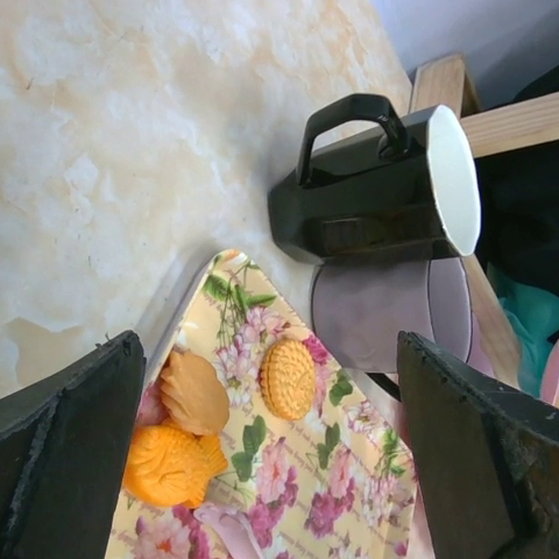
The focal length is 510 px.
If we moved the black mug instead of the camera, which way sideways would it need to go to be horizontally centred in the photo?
left
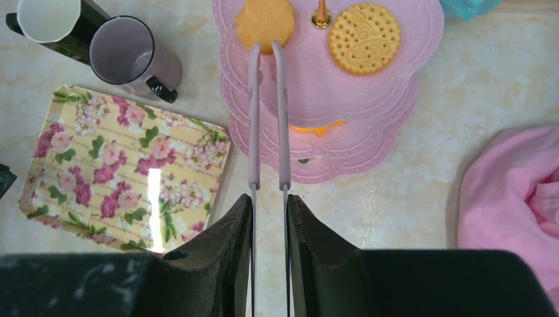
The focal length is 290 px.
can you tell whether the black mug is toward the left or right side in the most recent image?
left
